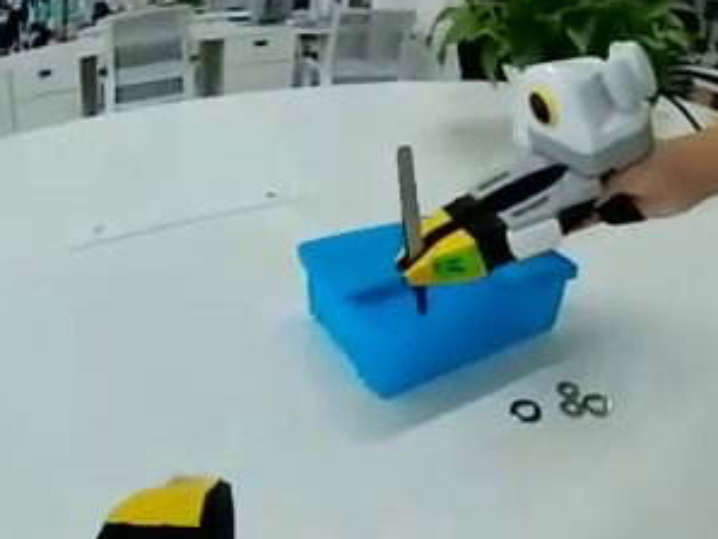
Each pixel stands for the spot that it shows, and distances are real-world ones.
Euclidean the spot at pixel (283, 347)–the spot at pixel (418, 51):
114 inches
the spot at pixel (560, 338)–the spot at pixel (524, 186) distance:
5 inches
closer to viewer the spot at pixel (560, 338) vs the spot at pixel (345, 70):
the spot at pixel (560, 338)
the spot at pixel (319, 316) z distance from camera:
14 inches
camera proximity the spot at pixel (524, 186) vs the spot at pixel (244, 97):
the spot at pixel (524, 186)
the spot at pixel (418, 51) z distance from camera:
113 inches
